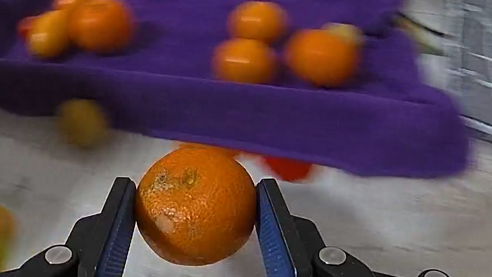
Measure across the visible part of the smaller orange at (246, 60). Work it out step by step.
True span ~ 3.8 cm
Endpoints: (212, 57), (276, 64)
Apparent span = sqrt((276 - 212)**2 + (64 - 57)**2) = 64 px
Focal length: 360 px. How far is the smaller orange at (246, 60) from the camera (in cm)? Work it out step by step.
Distance from the camera = focal length * true span / apparent span = 360 * 3.8 / 64 = 21.4 cm
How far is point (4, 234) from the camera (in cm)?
15.6
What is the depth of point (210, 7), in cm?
29.8
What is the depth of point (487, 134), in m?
0.166
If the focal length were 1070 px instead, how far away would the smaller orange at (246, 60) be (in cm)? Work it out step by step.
Distance from the camera = focal length * true span / apparent span = 1070 * 3.8 / 64 = 63.5 cm
